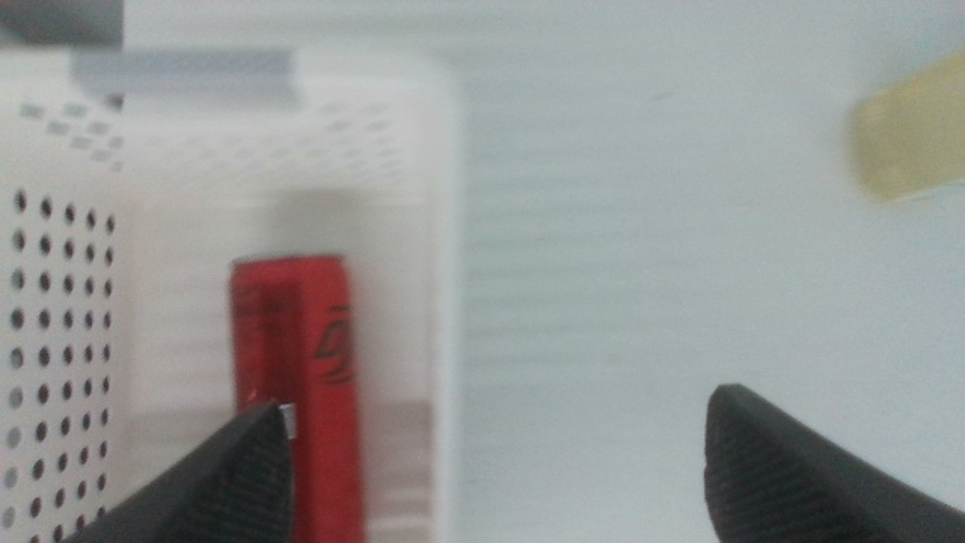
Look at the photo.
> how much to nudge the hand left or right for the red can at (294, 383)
Around 0.081 m to the left.
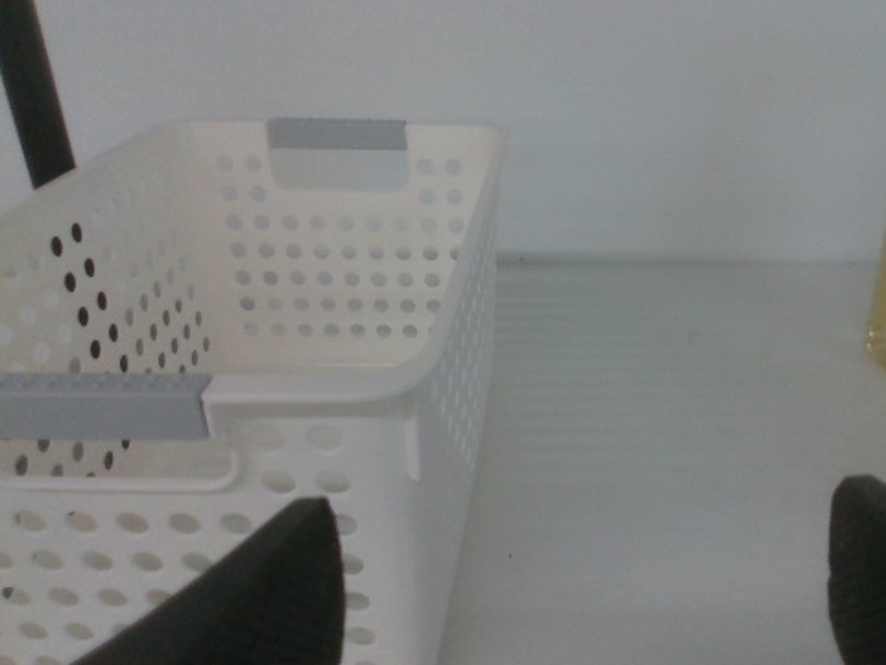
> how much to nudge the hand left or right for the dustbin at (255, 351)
Around 0.183 m to the left.
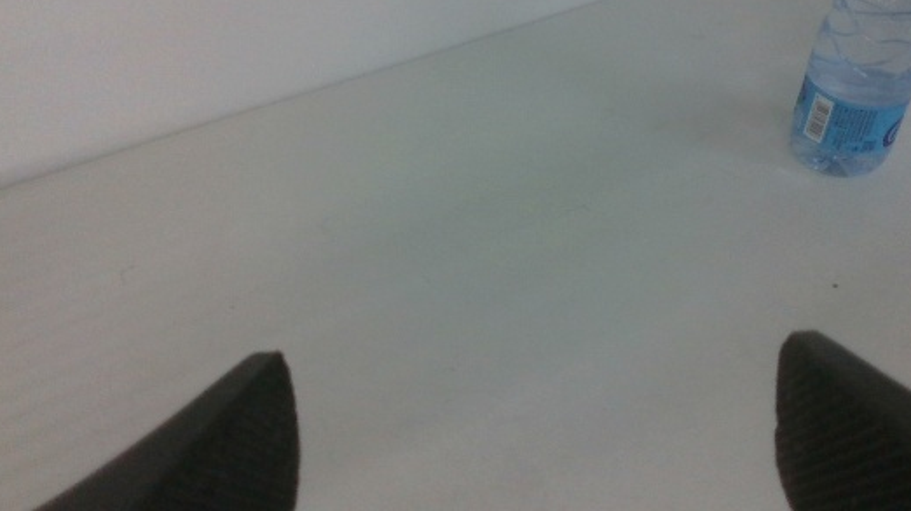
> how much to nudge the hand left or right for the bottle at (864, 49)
Around 0.199 m to the right.
